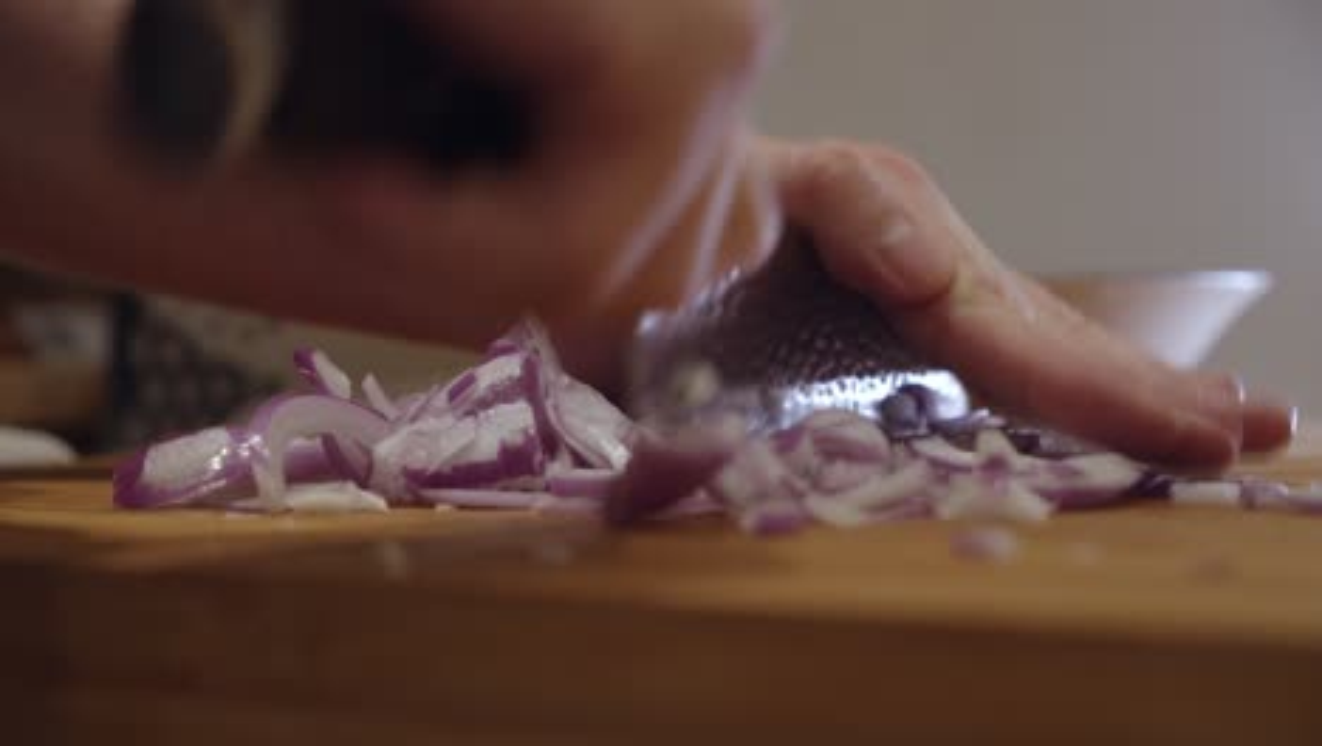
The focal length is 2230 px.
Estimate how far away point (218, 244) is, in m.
0.282
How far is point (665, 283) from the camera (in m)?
0.288
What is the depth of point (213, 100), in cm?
26.1
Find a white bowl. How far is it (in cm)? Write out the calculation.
Location: (1165, 306)
Edge pixels: (1043, 283), (1261, 298)
Apparent span = √((1261 - 1043)² + (298 - 283)²) = 219 px
Real span ≈ 6.5 cm
Depth = focal length · real span / apparent span = 2230 · 6.5 / 219 = 66.2 cm
